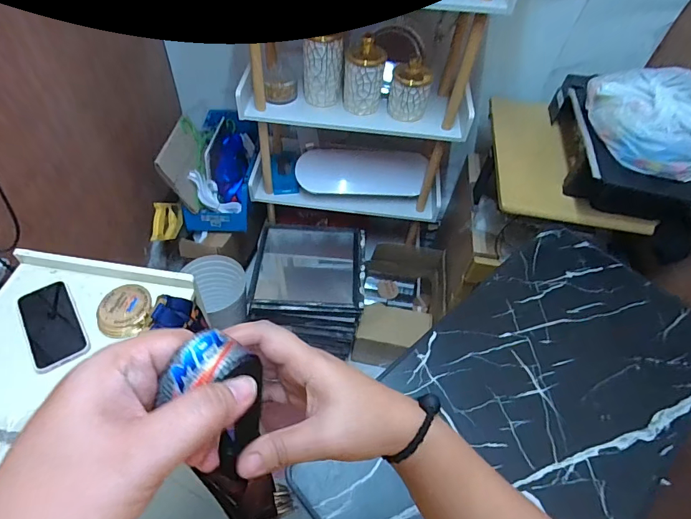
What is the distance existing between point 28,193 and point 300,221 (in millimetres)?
887

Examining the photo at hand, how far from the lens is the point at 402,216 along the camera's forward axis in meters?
1.382

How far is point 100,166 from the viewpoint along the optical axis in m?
1.124

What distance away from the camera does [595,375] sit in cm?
76.6

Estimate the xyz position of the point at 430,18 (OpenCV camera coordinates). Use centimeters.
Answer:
(25.4, -72.3, 127.2)

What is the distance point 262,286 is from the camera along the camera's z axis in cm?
156.2

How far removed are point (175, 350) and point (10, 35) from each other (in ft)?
3.106

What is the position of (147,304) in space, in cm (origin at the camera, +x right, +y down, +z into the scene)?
(-30.1, 6.9, 62.4)

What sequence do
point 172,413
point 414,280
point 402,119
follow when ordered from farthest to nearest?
point 414,280, point 402,119, point 172,413

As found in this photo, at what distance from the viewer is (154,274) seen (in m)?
0.678

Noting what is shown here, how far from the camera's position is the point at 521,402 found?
71.8cm

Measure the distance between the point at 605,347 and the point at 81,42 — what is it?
1.358 metres

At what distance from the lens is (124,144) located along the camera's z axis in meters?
1.242

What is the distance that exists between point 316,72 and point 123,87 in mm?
597

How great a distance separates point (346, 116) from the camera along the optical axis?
1.176m

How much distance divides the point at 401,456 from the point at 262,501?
0.286 meters

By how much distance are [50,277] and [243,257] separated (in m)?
0.811

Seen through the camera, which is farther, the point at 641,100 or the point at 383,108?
the point at 383,108

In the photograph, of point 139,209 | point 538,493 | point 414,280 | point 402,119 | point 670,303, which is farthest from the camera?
point 414,280

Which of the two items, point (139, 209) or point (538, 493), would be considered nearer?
point (538, 493)

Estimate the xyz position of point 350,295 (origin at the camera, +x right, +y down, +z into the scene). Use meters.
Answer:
(0.013, 0.108, 1.261)

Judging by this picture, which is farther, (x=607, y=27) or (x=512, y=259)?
(x=607, y=27)

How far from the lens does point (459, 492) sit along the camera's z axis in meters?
0.276
